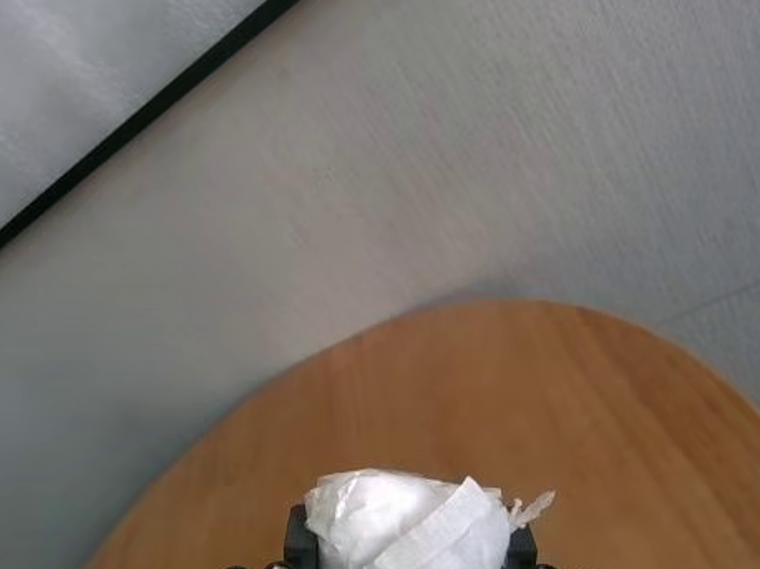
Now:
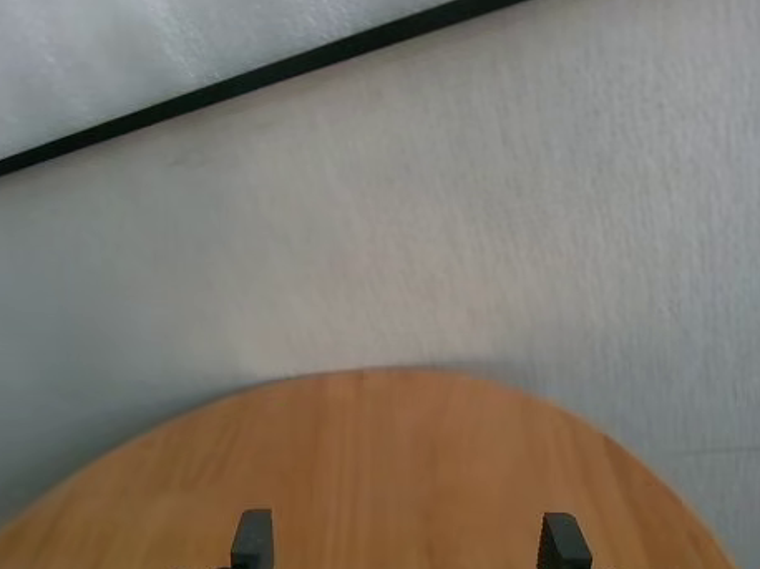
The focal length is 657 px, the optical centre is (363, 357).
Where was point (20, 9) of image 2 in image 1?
out of view
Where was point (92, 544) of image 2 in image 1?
[161, 557]
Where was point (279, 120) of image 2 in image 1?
[209, 125]
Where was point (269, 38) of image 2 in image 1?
[173, 53]
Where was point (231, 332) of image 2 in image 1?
[233, 337]
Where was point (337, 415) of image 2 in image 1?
[346, 377]
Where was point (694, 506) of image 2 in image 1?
[708, 365]
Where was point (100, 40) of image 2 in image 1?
[35, 105]
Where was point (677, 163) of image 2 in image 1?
[565, 41]
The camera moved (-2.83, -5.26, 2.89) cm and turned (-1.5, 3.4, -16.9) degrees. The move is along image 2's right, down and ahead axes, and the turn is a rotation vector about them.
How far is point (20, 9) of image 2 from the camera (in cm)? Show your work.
In image 1: out of view, so can't triangulate
Depth ≈ 41.0 cm
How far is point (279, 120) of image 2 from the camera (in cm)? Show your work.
In image 1: (209, 125)
Lens distortion: small
With the camera's turn undone = (209, 125) rotated by (1.5, -3.4, 16.9) degrees = (245, 61)
Parallax in y = 61 - 120 = -59 px
Pixels from centre = 61 - 357 = -296 px
Depth = (focal length * move down - pixels from centre * move ahead) / parallax = (657 * (-5.26) - (-296) * 2.89) / (-59) = (-3455.82 - (-855.44)) / (-59) = -2600.38 / (-59) = 44.1 cm
